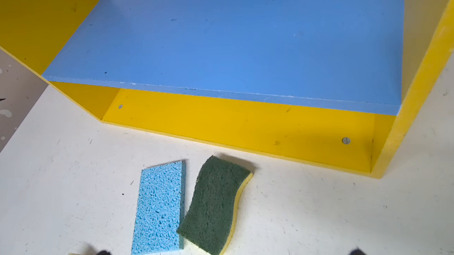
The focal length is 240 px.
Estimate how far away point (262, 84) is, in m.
0.227
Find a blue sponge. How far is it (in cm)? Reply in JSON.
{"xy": [162, 179], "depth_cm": 36.9}
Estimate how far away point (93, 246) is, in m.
0.367
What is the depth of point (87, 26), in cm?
41.9
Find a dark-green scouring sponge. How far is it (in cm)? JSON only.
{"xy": [209, 223], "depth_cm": 30.4}
